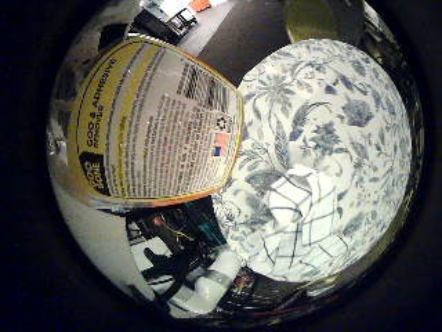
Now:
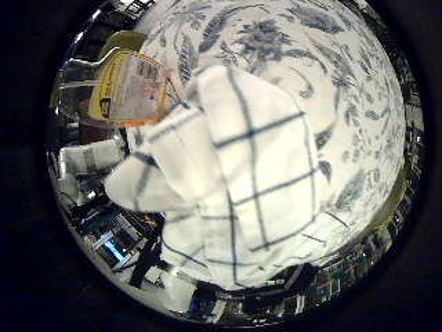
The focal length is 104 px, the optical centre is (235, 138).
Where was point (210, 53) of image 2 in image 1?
[296, 143]
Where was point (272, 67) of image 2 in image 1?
[327, 159]
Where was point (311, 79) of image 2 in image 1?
[343, 166]
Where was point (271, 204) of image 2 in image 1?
[316, 224]
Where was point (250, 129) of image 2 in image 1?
[320, 198]
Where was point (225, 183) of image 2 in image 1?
[308, 215]
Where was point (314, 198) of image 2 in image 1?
[332, 224]
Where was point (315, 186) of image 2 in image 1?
[333, 219]
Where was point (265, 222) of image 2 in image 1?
[312, 232]
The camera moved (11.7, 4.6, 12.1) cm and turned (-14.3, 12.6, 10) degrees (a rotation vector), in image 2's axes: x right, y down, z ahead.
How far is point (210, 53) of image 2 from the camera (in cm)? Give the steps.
Match in image 1: (296, 143)
Lens distortion: too large to triangulate
Depth by eye: about 10.9 cm
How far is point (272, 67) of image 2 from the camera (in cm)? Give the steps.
Match in image 1: (327, 159)
Lens distortion: too large to triangulate
Depth by eye: about 10.2 cm
